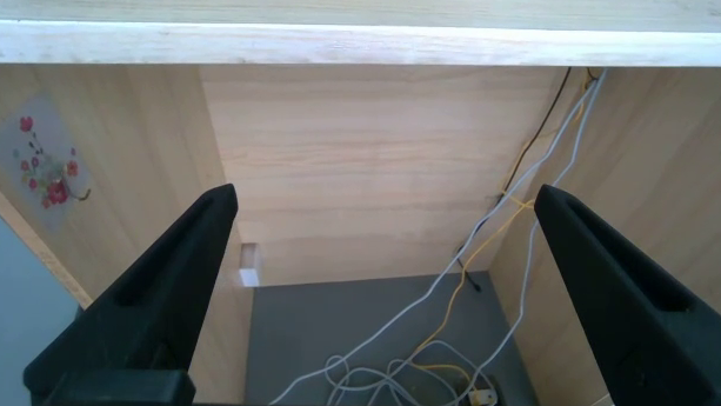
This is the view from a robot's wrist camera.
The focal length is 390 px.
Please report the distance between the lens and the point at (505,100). 30.4 inches.
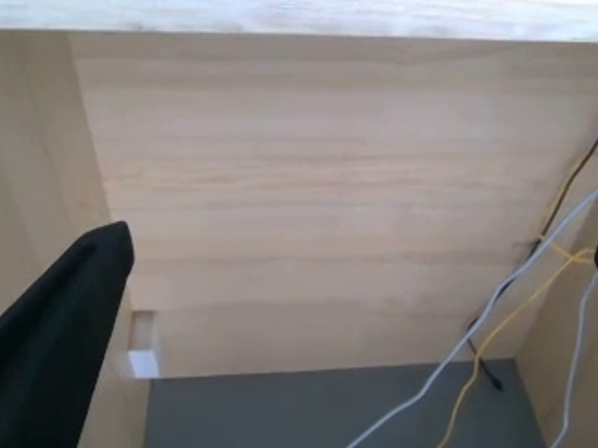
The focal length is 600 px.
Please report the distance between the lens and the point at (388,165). 32.4 inches.
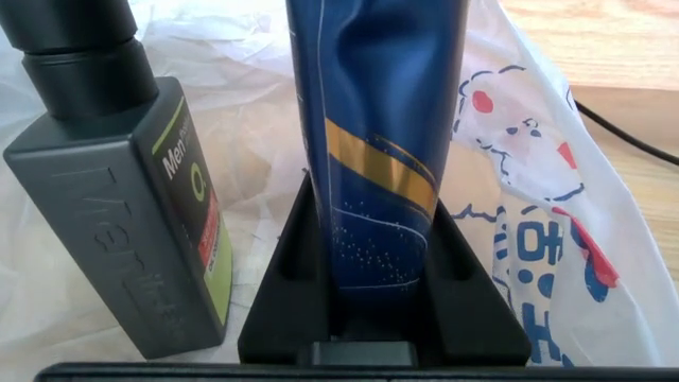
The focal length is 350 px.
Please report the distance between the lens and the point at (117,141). 3.4 inches.
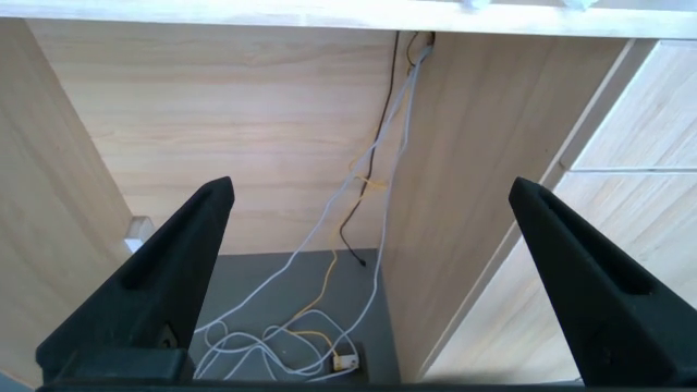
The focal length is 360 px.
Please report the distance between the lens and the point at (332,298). 42.9 inches.
